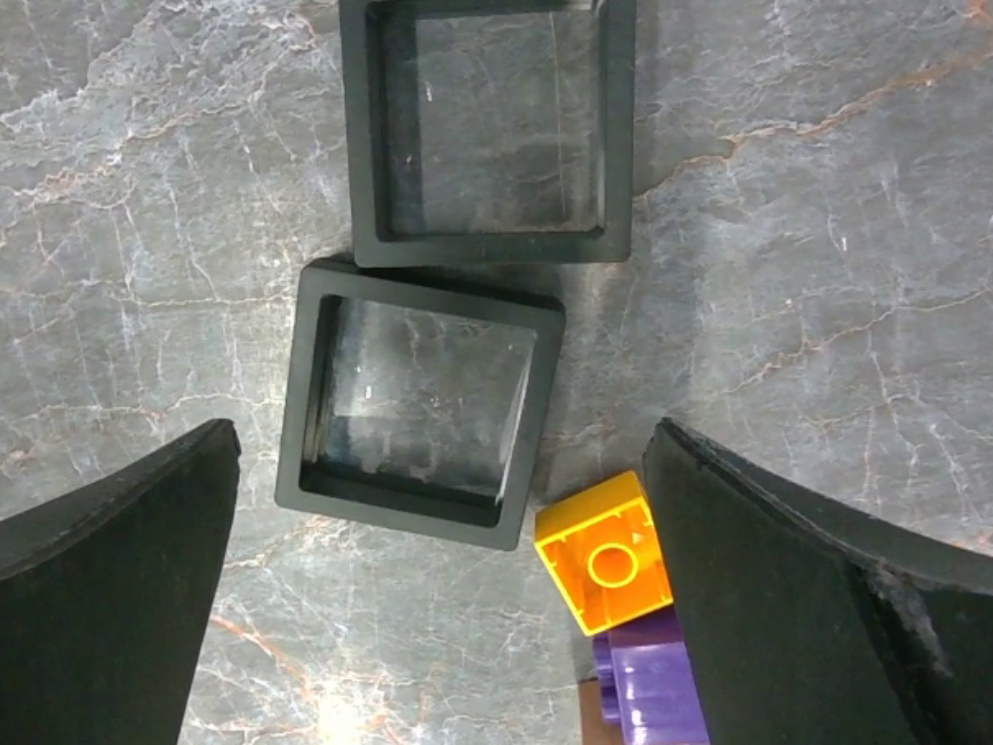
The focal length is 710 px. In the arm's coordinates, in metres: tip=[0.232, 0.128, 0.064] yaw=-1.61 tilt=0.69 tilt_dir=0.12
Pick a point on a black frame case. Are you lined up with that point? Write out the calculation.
Black frame case: at (458, 2)
Spot straight below the gripper: (468, 370)
Error right in the image ~ -0.002 m
Error up in the image ~ 0.095 m
Image right, in the arm's axes = (cos(yaw), sin(yaw)) = (cos(-1.61), sin(-1.61)) = (-0.039, -0.999)
Image up, in the arm's axes = (-sin(yaw), cos(yaw)) = (0.999, -0.039)
Move = error right * image right + error up * image up = -0.002 * (-0.039, -0.999) + 0.095 * (0.999, -0.039) = (0.095, -0.002) m
Target = tip + move = (0.232, 0.128) + (0.095, -0.002) = (0.327, 0.126) m
Distance to move = sqrt(0.095**2 + (-0.002)**2) = 0.095 m
Lined up (within 0.02 m)? 0.095 >= 0.02, so no
